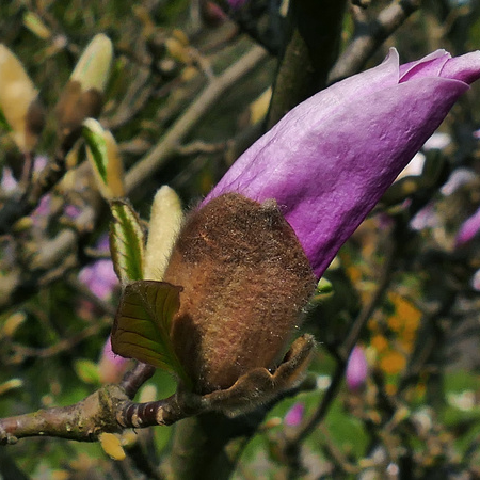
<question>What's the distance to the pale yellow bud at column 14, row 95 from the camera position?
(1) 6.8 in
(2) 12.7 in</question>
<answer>2</answer>
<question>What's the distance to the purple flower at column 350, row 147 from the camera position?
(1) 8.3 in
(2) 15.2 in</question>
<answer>1</answer>
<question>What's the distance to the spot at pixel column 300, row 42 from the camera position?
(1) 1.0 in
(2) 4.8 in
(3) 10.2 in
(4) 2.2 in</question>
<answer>3</answer>
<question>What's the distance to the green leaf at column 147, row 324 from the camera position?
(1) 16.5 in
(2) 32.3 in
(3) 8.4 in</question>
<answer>3</answer>
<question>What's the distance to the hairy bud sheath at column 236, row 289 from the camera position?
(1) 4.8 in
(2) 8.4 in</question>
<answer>2</answer>
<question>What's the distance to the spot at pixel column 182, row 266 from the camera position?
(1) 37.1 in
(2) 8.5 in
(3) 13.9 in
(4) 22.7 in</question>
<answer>2</answer>
